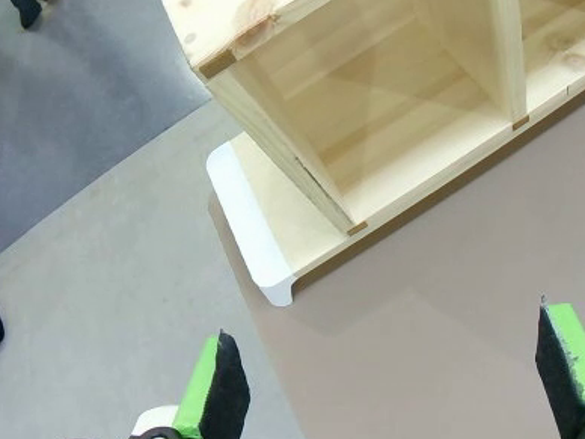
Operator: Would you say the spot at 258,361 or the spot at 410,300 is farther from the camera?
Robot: The spot at 258,361
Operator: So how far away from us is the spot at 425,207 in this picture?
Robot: 22.3 inches
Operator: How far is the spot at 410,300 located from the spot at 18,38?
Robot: 123.1 inches
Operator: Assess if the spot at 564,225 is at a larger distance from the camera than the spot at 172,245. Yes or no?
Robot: No
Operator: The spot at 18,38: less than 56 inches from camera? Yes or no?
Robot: No
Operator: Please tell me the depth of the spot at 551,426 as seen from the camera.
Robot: 17.4 inches
